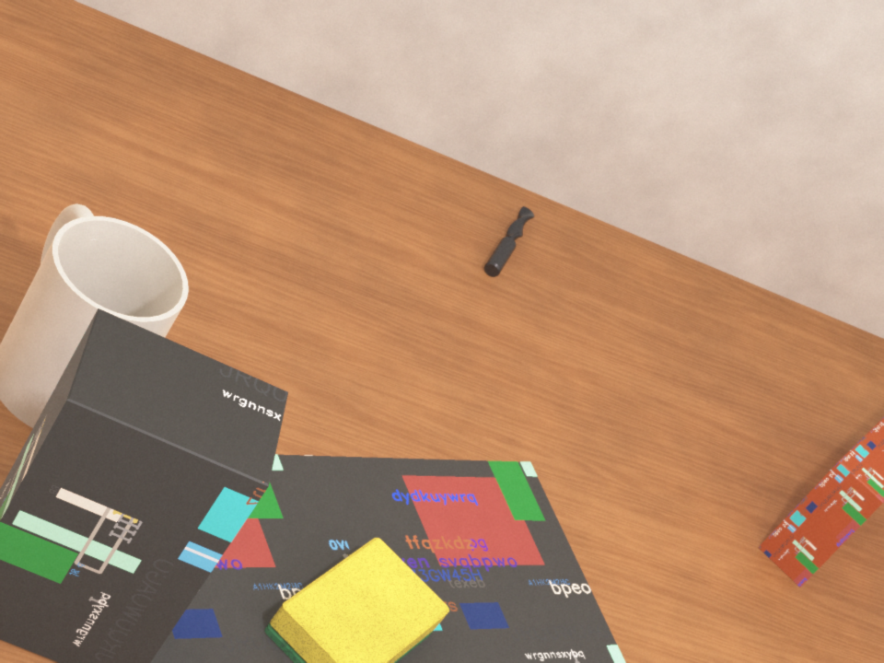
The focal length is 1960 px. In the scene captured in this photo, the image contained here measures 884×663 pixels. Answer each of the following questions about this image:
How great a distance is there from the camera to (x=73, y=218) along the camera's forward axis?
3.479ft

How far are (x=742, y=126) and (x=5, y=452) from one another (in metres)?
0.624

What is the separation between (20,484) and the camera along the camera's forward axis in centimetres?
87.2

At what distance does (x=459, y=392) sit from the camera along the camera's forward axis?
1242mm

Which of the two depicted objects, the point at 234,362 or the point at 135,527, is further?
the point at 234,362

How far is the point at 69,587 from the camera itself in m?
0.912

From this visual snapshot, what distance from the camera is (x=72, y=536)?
890 mm

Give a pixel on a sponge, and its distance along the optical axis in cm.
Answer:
[358, 611], 103.0 cm

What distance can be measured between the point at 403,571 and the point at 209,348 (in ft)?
0.622

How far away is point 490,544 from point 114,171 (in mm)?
333

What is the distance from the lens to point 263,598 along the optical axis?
3.413 feet

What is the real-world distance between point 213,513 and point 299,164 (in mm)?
494

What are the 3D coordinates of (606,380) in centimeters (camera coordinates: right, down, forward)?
(11.1, 3.3, 132.7)

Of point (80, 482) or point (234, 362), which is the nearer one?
point (80, 482)

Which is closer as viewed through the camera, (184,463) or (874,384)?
(184,463)

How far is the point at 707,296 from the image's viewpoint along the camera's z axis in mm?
1463

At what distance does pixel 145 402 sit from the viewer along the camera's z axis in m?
0.858

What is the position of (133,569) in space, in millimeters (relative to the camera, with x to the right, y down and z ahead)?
(-142, 110, 901)
